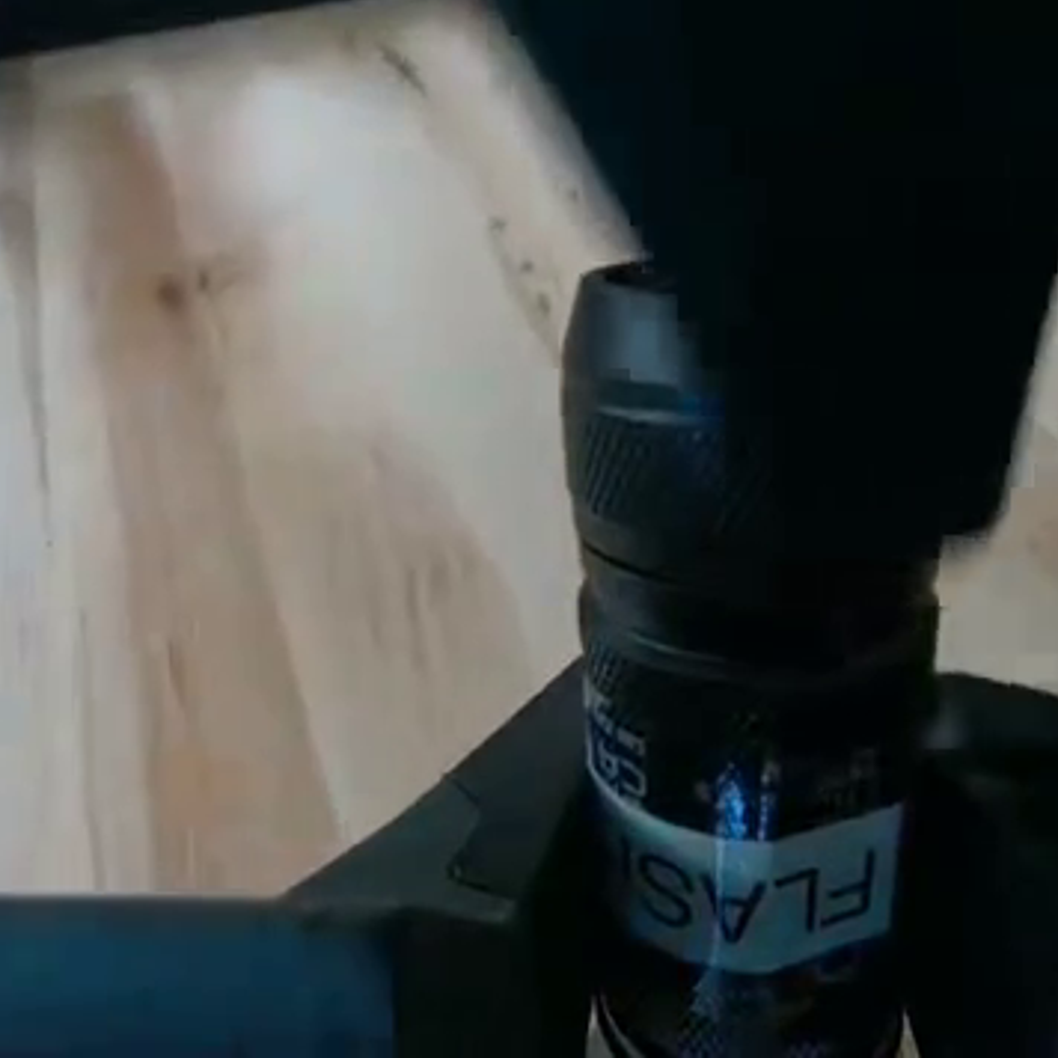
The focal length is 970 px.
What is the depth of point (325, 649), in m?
0.20
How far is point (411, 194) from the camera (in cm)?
32.0
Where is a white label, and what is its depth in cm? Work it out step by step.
Location: (744, 907)
Opposite edges: (611, 871), (892, 896)
Apparent size = √((892 - 611)² + (896 - 871)²) = 282 px
Actual size ≈ 2.3 cm
Distance = focal length × actual size / apparent size = 970 × 2.3 / 282 = 7.9 cm
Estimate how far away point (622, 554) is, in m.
0.07
